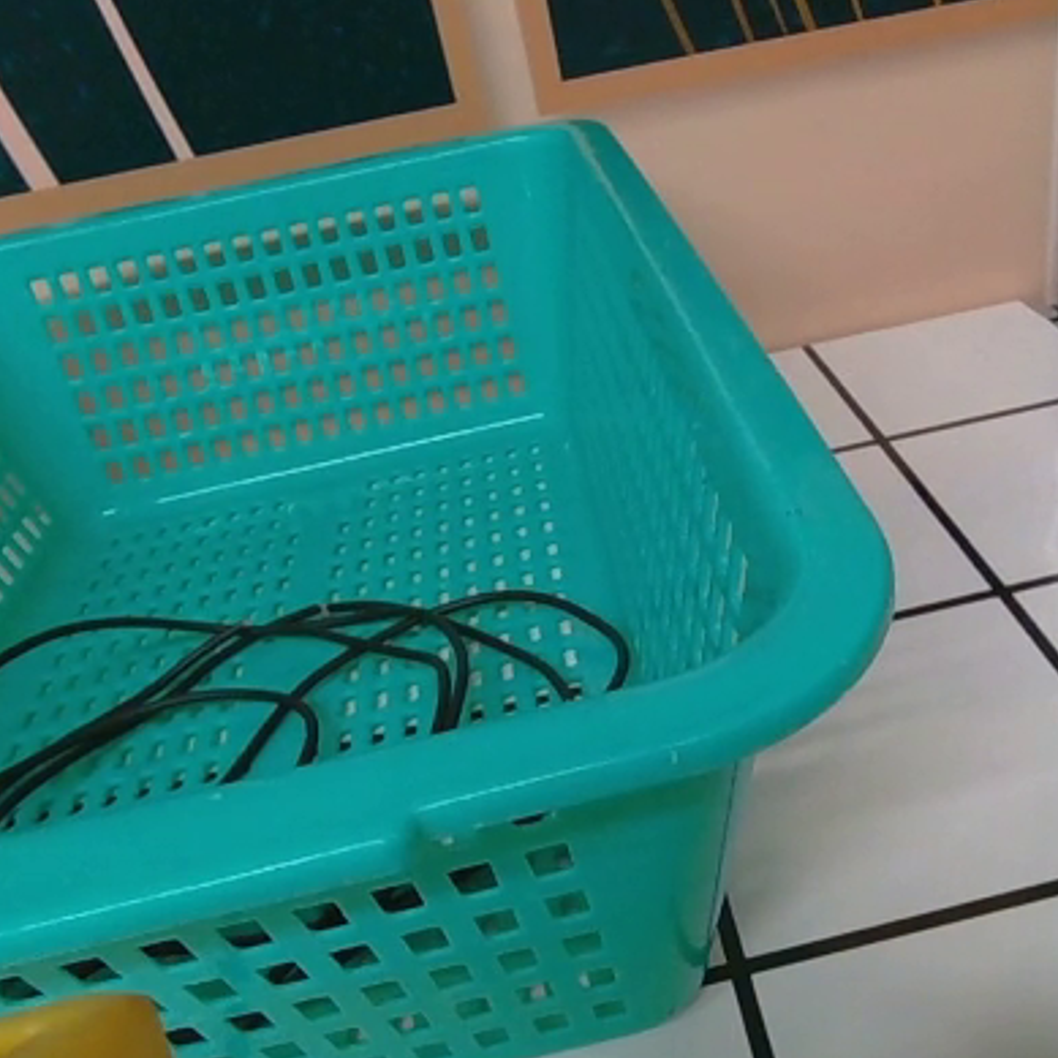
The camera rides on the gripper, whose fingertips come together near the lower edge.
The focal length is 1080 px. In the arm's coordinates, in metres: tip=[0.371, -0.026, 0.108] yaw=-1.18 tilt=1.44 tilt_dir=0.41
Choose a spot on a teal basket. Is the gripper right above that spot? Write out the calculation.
Teal basket: at (433, 376)
Spot straight below the gripper: below the image
Error right in the image ≈ -0.101 m
Error up in the image ≈ 0.343 m
Image right, in the arm's axes = (cos(yaw), sin(yaw)) = (cos(-1.18), sin(-1.18)) = (0.381, -0.925)
Image up, in the arm's axes = (-sin(yaw), cos(yaw)) = (0.925, 0.381)
Move = error right * image right + error up * image up = -0.101 * (0.381, -0.925) + 0.343 * (0.925, 0.381) = (0.279, 0.224) m
Target = tip + move = (0.371, -0.026) + (0.279, 0.224) = (0.650, 0.198) m
Distance to move = sqrt(0.279^2 + 0.224^2) = 0.358 m
Lined up (within 0.02 m)? 0.358 >= 0.02, so no
